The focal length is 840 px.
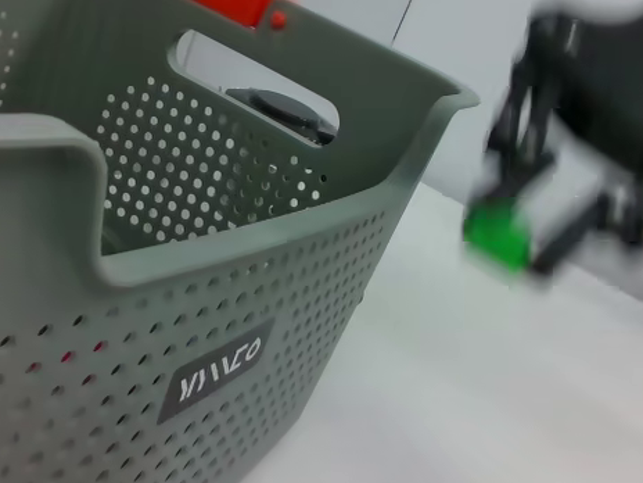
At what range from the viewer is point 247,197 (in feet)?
1.508

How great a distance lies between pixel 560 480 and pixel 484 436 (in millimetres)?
47

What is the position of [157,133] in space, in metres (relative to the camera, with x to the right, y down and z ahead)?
(-0.093, -0.061, 0.476)

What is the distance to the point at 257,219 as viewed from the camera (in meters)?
0.459

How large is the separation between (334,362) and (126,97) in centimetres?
19.8

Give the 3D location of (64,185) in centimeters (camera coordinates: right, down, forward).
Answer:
(-4.8, -1.1, 15.7)

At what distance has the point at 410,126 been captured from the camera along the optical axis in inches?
16.11

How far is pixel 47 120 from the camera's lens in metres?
0.146

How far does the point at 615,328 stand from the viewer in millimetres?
770

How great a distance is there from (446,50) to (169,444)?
2.529 ft

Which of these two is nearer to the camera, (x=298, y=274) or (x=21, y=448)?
(x=21, y=448)

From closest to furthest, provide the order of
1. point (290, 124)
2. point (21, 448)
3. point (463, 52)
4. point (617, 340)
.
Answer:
point (21, 448), point (290, 124), point (617, 340), point (463, 52)

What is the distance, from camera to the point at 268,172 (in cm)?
45.2

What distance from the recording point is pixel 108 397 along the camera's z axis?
0.217m

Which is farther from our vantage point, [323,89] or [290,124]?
[290,124]

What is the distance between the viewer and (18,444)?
0.196 meters

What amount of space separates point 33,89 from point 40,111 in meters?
0.014
